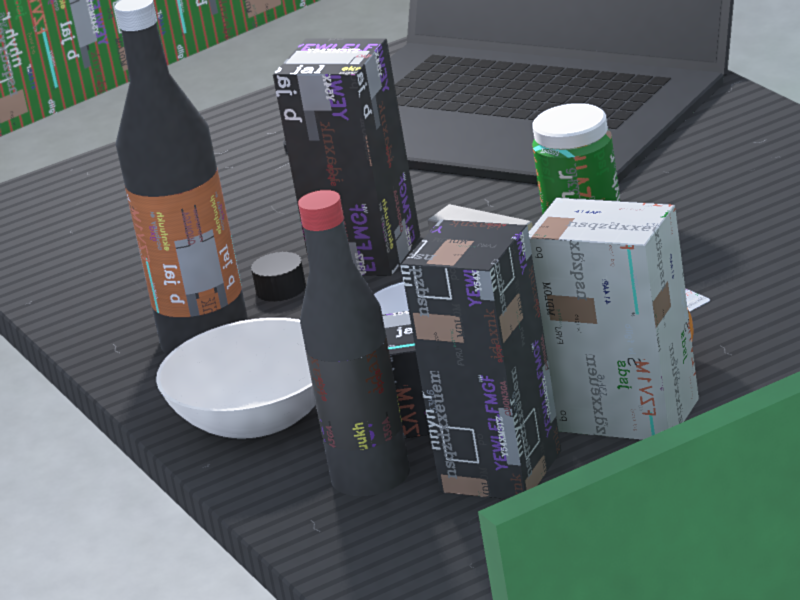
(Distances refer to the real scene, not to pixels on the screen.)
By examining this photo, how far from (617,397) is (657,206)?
0.145 m

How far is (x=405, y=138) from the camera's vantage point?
2.626 metres

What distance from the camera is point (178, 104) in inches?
88.68

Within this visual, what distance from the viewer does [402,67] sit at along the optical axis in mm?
2775

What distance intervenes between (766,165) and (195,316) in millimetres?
533

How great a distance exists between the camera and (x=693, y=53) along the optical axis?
2660 millimetres

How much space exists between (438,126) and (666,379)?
0.617 metres

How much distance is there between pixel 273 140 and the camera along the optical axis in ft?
8.852

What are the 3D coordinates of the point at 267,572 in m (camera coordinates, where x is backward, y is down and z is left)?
(-2.046, 0.196, 0.095)

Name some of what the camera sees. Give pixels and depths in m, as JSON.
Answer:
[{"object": "laptop", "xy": [546, 62], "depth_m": 2.730}, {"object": "box", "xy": [614, 317], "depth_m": 2.067}]

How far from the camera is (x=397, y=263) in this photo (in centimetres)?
242.1

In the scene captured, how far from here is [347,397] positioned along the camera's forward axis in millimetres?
2063

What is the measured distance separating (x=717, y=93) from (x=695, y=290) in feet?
1.255

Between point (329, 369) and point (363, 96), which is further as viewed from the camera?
point (363, 96)

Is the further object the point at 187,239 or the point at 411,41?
the point at 411,41

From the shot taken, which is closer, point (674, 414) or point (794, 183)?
point (674, 414)

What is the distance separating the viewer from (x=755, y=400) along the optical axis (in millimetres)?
1678

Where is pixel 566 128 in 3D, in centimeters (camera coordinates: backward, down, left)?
(-237.0, -14.3, -13.9)
